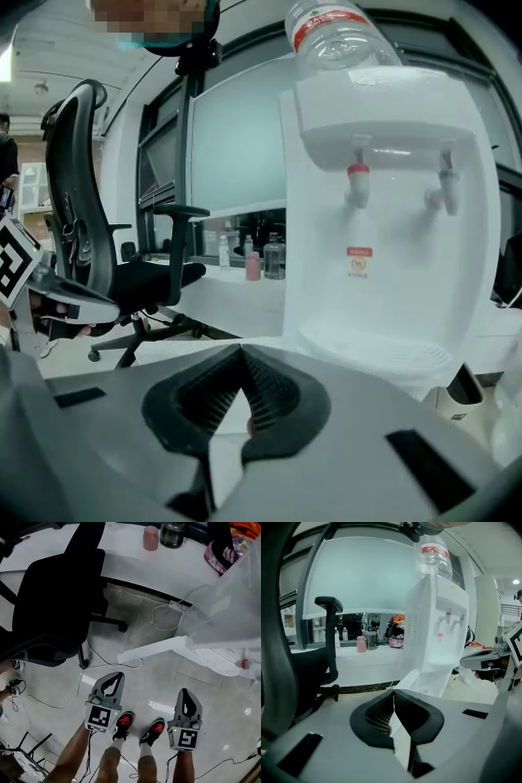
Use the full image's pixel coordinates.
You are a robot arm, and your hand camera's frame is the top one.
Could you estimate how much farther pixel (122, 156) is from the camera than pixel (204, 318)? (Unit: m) about 0.384 m
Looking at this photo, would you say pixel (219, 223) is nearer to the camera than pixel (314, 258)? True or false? false
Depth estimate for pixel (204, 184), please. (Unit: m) about 1.077 m
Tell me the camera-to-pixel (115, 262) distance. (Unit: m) about 0.302 m
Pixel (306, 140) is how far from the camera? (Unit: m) about 0.180 m
